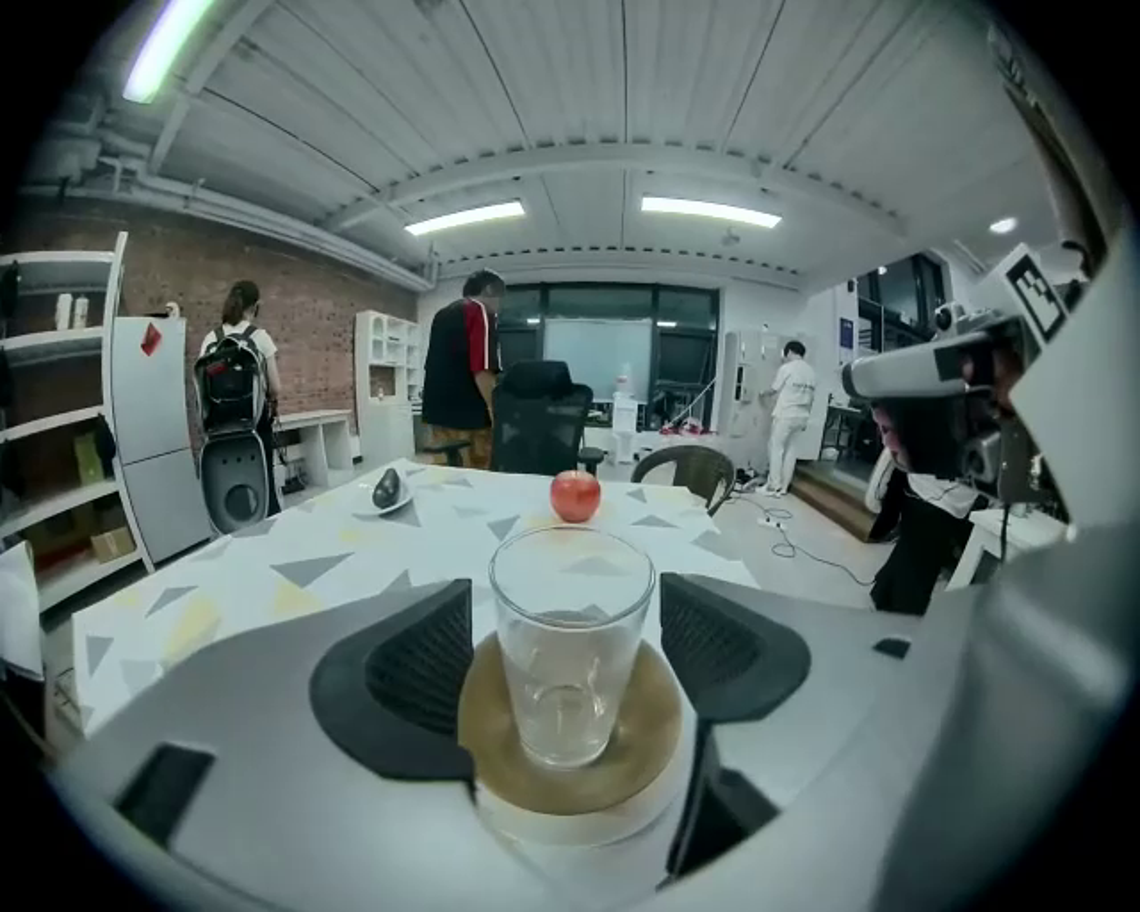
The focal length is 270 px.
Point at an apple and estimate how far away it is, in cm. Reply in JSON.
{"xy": [576, 492], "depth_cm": 38.4}
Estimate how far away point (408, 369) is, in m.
3.539
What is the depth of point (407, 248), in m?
2.821
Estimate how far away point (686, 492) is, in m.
0.529
